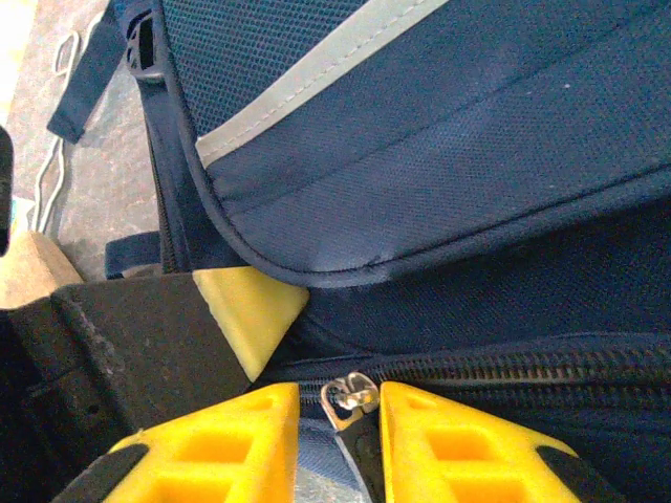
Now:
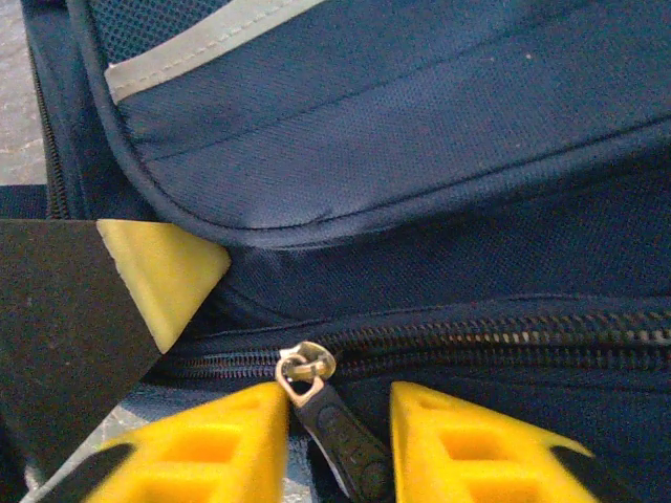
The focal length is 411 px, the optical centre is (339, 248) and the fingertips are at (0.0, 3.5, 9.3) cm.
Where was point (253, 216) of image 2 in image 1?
[316, 261]
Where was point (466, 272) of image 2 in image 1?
[521, 306]
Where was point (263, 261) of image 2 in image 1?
[336, 294]
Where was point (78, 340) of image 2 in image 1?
[184, 372]
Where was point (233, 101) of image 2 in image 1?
[294, 157]
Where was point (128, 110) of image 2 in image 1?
[214, 173]
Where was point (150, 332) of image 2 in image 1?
[240, 363]
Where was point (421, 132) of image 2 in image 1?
[461, 174]
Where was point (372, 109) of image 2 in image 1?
[416, 153]
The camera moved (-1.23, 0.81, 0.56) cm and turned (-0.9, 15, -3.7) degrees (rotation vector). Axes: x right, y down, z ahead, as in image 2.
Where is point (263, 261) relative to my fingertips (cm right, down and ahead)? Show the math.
Same point in image 1: (336, 294)
Lens distortion: small
With the camera's turn undone = (336, 294) rotated by (0.9, -15, 3.7) degrees = (223, 285)
Parallax in x = 223 - 263 = -40 px
Pixels from centre = 223 - 339 = -116 px
Depth = (focal length * move right - pixels from centre * move ahead) / parallax = (411 * (-1.23) - (-116) * 0.56) / (-40) = (-505.53 - (-64.96)) / (-40) = -440.57 / (-40) = 11.0 cm
Right of the camera = (x - centre x) * depth / focal length = (263 - 339) * 11.0 / 411 = -2.0 cm
Down from the camera = (y - centre y) * depth / focal length = (261 - 248) * 11.0 / 411 = 0.3 cm
From the fingertips = (right, down, depth) - fingertips = (-2.0, 0.3, 11.0) - (0.0, 3.5, 9.3) = (-2.0, -3.2, 1.7) cm
Is that point where the fingertips would close? no
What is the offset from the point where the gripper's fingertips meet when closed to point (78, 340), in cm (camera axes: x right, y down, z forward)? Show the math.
Same point in image 1: (184, 372)
Lens distortion: small
With the camera's turn undone = (184, 372) rotated by (0.9, -15, 3.7) degrees = (36, 368)
Parallax in x = 36 - 78 = -42 px
Pixels from centre = 36 - 339 = -303 px
Depth = (focal length * move right - pixels from centre * move ahead) / parallax = (411 * (-1.23) - (-303) * 0.56) / (-42) = (-505.53 - (-169.68)) / (-42) = -335.85 / (-42) = 8.0 cm
Right of the camera = (x - centre x) * depth / focal length = (78 - 339) * 8.0 / 411 = -5.1 cm
Down from the camera = (y - centre y) * depth / focal length = (340 - 248) * 8.0 / 411 = 1.8 cm
From the fingertips = (right, down, depth) - fingertips = (-5.1, 1.8, 8.0) - (0.0, 3.5, 9.3) = (-5.1, -1.7, -1.3) cm
Is that point where the fingertips would close? no
